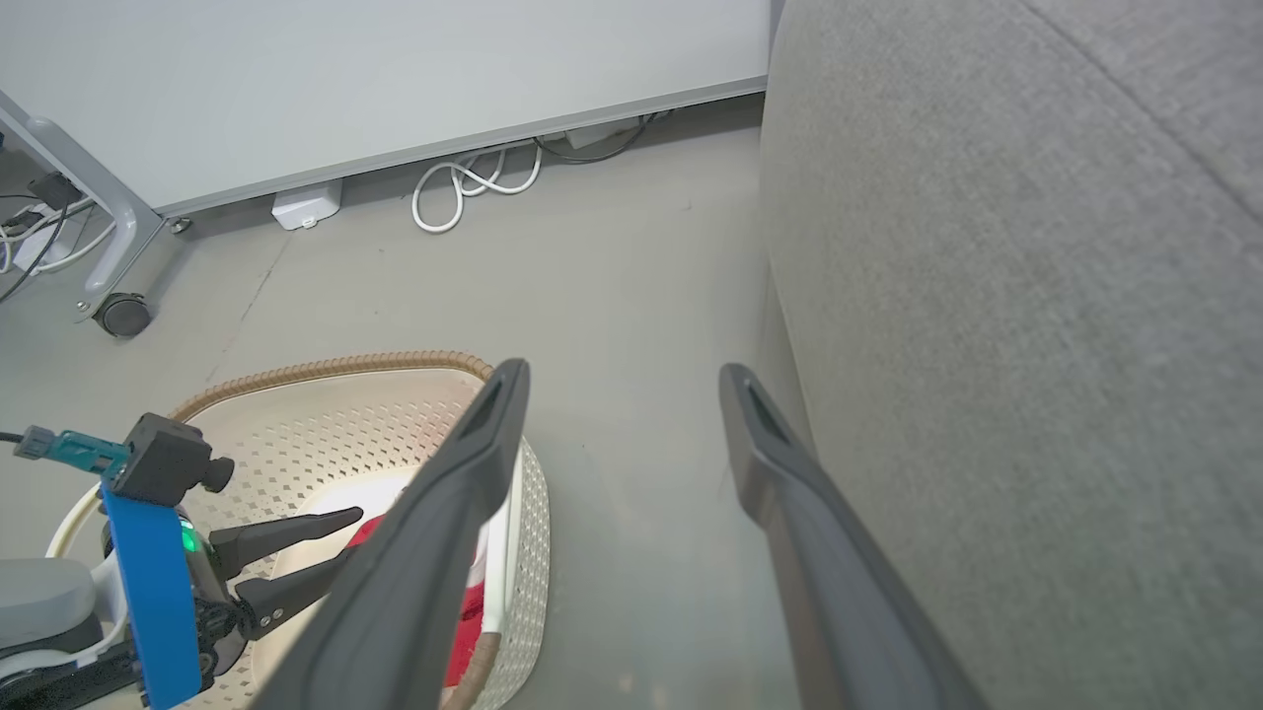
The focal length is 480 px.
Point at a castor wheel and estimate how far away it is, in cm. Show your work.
Location: (120, 317)
Edge pixels: (107, 331), (141, 297)
Size in pixels = √((141 - 107)² + (331 - 297)²) = 48 px
Real size ≈ 6.4 cm
Depth = focal length · real size / size in pixels = 480 · 6.4 / 48 = 64.0 cm
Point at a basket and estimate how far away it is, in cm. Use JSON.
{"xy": [331, 425], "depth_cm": 39.3}
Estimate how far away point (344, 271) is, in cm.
66.1
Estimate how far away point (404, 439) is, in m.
0.42
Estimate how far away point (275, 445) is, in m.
0.40
